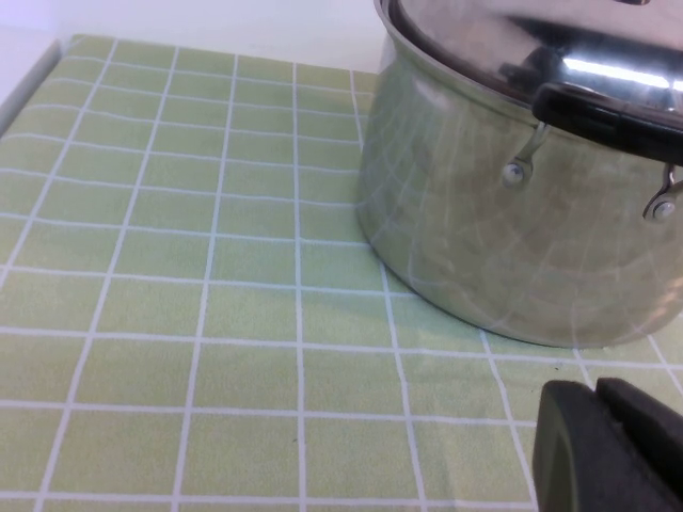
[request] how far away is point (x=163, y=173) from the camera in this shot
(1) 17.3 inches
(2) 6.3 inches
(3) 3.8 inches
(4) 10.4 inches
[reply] 1
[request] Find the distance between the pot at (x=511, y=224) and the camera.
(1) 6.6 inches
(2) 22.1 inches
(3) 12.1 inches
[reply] 3
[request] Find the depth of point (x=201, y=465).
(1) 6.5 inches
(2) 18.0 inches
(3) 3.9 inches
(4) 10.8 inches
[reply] 4
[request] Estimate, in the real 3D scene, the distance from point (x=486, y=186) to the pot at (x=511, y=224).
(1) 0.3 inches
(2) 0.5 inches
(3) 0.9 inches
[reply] 3
